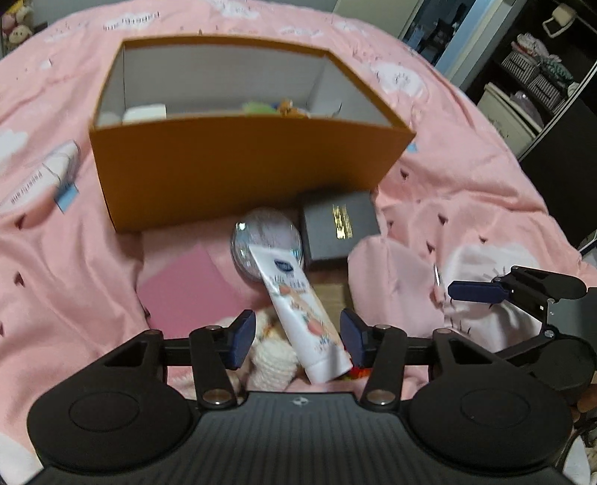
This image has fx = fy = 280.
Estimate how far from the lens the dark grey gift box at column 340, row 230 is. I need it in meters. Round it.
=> Close to 0.26m.
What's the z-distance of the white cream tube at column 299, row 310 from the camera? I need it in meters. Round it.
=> Looks like 0.19m.
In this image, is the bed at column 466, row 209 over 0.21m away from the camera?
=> Yes
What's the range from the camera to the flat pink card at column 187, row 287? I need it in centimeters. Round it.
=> Looks like 21cm.
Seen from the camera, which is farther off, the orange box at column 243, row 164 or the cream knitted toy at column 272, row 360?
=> My answer is the orange box.
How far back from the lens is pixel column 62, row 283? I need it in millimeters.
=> It's roughly 153mm from the lens.
